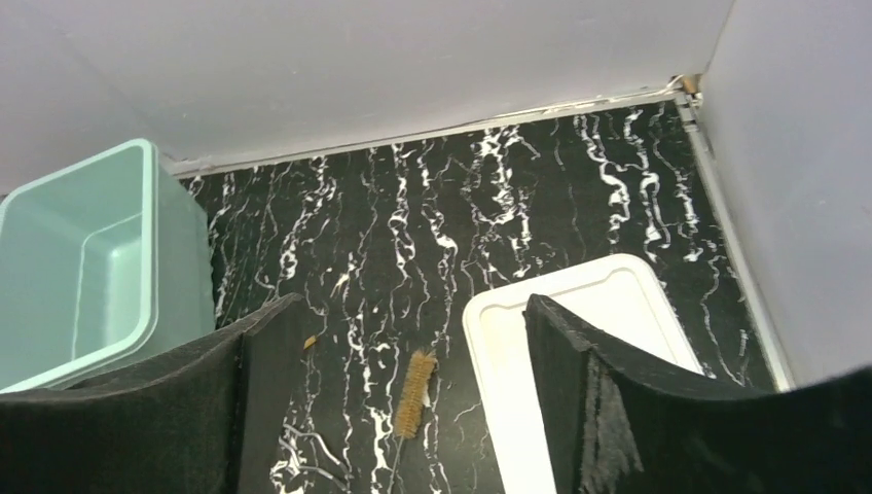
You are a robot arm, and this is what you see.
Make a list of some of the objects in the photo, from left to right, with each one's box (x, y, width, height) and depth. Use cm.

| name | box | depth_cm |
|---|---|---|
| light green plastic bin | [0, 139, 215, 253] | 66.0 |
| brown bristle brush | [387, 350, 50, 144] | 48.3 |
| white plastic tray | [463, 254, 238, 240] | 47.8 |

